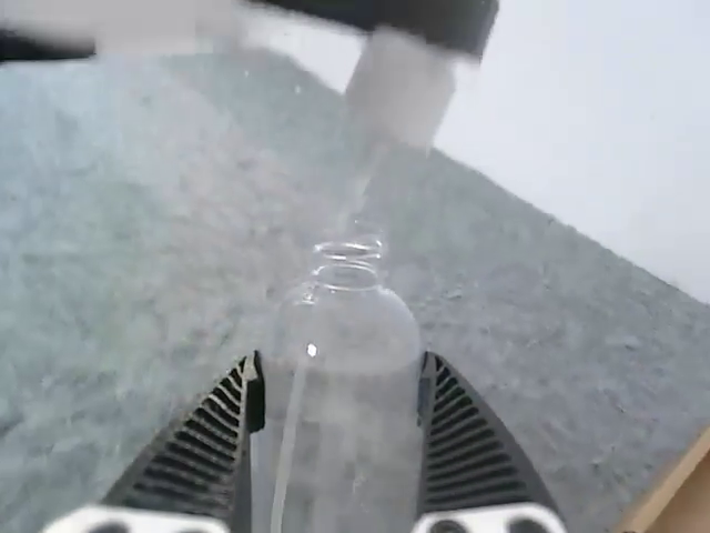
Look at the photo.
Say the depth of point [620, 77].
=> 410 millimeters
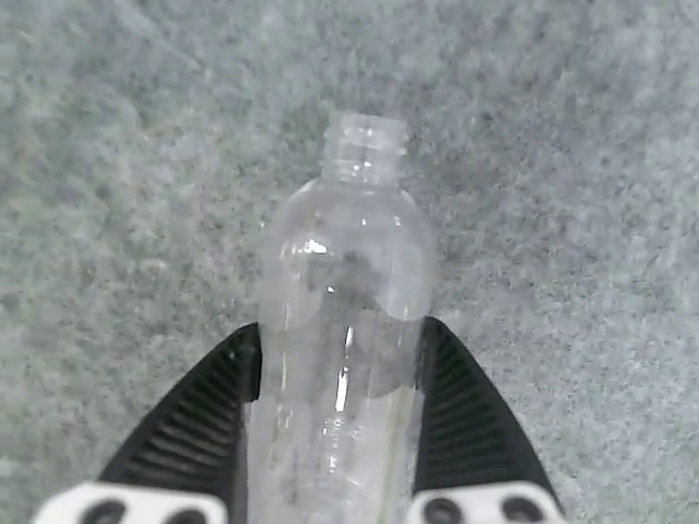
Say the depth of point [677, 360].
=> 159 millimeters
